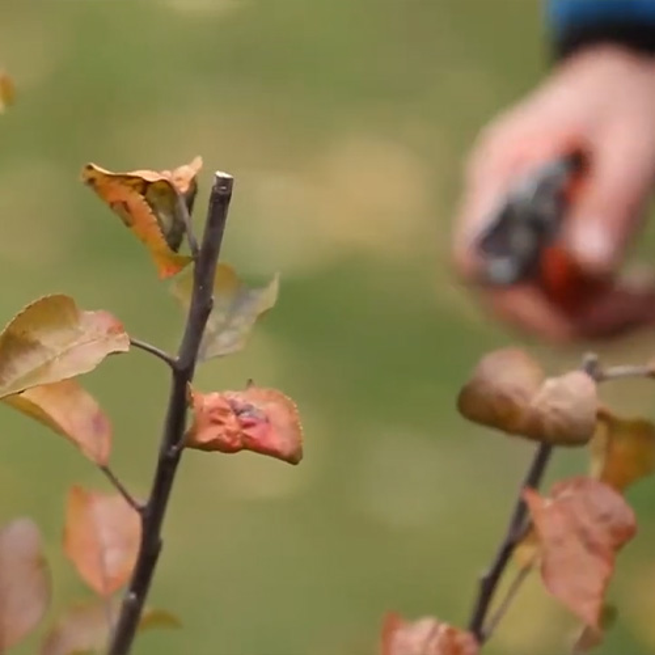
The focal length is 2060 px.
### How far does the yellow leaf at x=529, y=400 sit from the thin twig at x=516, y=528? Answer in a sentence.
From the thin twig at x=516, y=528 to the yellow leaf at x=529, y=400 it is 3.0 in.

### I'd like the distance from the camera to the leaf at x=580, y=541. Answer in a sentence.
Looking through the camera, the leaf at x=580, y=541 is about 29.8 in away.

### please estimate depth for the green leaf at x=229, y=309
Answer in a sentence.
The green leaf at x=229, y=309 is at a depth of 29.5 in.

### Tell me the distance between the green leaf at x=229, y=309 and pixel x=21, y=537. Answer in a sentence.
distance from the green leaf at x=229, y=309 to pixel x=21, y=537 is roughly 5.0 in

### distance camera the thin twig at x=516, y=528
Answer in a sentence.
The distance between the lens and the thin twig at x=516, y=528 is 32.4 in.

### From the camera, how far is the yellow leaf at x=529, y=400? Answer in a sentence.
Relative to the camera, the yellow leaf at x=529, y=400 sits at a depth of 30.3 in.

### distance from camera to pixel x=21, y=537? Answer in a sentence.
Pixel x=21, y=537 is at a depth of 31.1 in.

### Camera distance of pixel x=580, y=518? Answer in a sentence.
Relative to the camera, pixel x=580, y=518 sits at a depth of 30.0 in.

